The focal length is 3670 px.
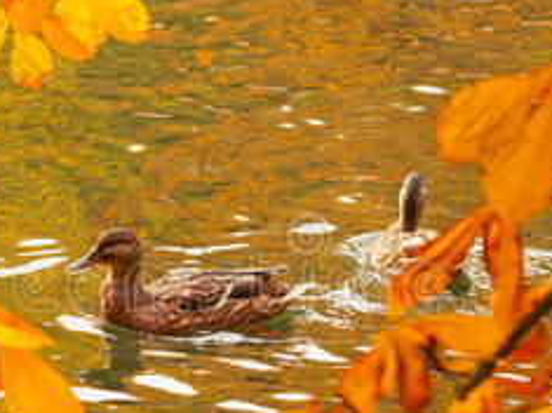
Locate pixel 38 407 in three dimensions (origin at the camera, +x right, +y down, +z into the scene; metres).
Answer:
(-0.33, 0.28, 5.06)

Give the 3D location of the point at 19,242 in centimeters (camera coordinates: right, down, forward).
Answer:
(-133, 19, 1904)

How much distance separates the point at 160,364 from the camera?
16.8m

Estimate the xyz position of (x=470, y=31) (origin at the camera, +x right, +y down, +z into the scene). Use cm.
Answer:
(135, -121, 2542)

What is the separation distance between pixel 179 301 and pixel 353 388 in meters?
13.2

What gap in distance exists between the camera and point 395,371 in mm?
4396

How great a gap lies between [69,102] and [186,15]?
3.60 m

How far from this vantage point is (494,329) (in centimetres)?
456

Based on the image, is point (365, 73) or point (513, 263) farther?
point (365, 73)

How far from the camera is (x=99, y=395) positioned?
1592 centimetres

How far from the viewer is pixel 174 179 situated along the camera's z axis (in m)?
20.7

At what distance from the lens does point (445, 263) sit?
5060 millimetres

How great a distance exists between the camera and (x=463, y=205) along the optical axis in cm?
1995

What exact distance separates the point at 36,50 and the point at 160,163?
14.3 metres

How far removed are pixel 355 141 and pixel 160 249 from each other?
2.21m

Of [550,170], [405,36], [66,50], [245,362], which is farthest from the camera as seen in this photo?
[405,36]

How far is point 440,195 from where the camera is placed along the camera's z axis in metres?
20.2

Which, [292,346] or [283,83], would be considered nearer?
[292,346]

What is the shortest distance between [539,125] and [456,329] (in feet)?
2.61

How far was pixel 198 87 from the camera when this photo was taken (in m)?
23.5

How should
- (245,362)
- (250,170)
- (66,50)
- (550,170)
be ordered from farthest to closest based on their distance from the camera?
(250,170) → (245,362) → (66,50) → (550,170)

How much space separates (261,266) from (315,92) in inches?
174

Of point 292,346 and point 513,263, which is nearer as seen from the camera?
point 513,263
